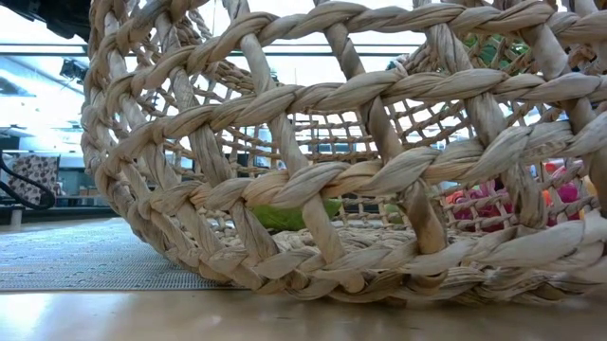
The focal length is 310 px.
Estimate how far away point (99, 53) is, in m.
0.40
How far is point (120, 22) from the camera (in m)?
0.33
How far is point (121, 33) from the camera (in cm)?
33.6
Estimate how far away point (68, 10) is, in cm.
31.2
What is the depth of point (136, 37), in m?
0.35
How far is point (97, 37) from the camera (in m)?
0.35
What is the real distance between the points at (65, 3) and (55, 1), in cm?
0.8
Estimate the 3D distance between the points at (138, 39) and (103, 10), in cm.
4.0
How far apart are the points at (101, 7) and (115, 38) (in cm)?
3.5
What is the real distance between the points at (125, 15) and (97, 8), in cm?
2.7
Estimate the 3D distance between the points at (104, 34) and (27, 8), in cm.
7.0
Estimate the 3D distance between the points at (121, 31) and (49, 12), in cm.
7.6
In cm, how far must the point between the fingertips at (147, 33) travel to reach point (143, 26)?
1.0
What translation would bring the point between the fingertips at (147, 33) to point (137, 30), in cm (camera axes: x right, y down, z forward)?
-0.5, 0.2, -1.1
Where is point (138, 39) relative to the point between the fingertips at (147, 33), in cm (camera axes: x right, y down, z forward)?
-1.2, 0.5, 0.4
